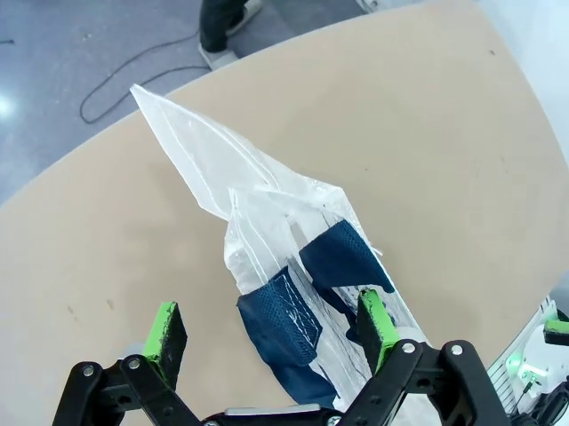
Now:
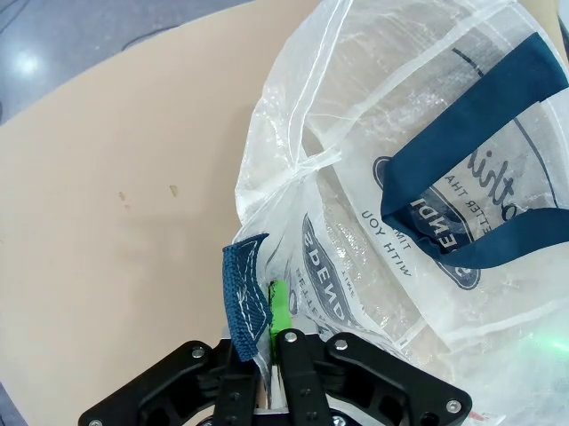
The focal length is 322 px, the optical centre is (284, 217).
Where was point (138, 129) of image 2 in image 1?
[71, 249]
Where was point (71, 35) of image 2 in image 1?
[31, 90]
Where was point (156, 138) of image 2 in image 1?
[88, 257]
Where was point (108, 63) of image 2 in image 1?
[37, 182]
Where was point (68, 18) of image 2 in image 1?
[27, 71]
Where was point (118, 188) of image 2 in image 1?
[65, 304]
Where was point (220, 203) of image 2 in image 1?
[152, 315]
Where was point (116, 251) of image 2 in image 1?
[74, 357]
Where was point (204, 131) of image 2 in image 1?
[128, 249]
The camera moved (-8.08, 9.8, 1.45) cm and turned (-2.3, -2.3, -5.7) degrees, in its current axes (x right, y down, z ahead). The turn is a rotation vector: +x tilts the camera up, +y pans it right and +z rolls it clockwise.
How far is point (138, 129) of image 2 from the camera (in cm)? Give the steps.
In image 1: (71, 249)
Lens distortion: too large to triangulate
Depth by eye ≈ 32.3 cm
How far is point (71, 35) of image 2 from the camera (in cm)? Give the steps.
In image 1: (31, 90)
Lens distortion: too large to triangulate
Depth by eye ≈ 111.5 cm
